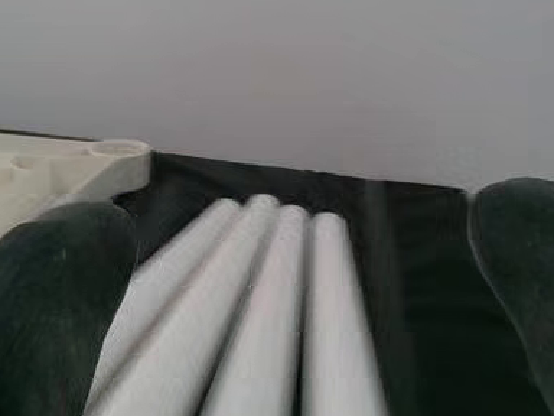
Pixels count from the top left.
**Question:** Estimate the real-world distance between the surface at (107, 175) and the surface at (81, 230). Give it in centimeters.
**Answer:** approx. 35.9 cm

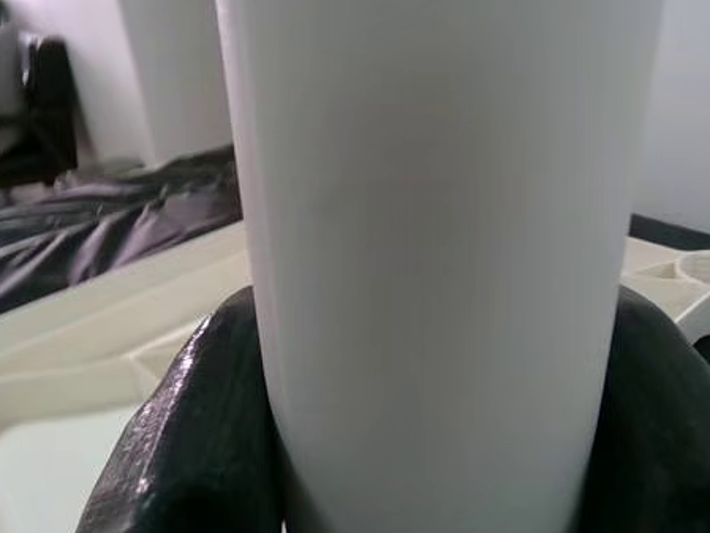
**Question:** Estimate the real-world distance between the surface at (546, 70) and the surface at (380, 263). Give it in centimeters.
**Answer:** approx. 2.1 cm

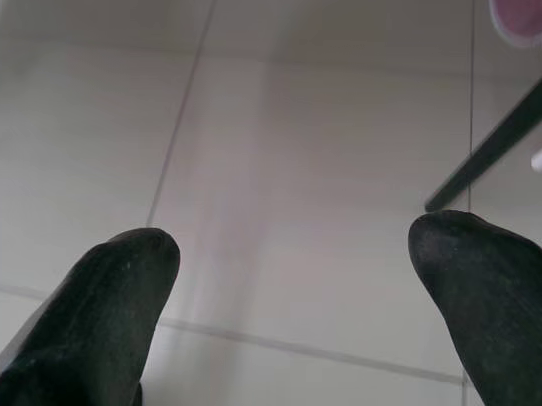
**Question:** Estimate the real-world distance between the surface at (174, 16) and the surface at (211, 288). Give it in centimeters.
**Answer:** approx. 62.4 cm

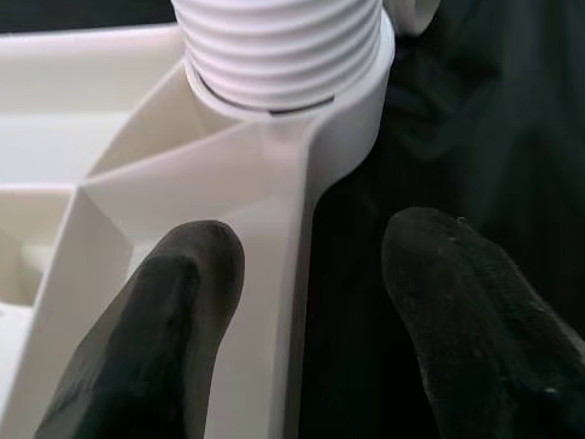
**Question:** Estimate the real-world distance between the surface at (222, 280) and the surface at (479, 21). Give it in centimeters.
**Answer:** approx. 15.3 cm

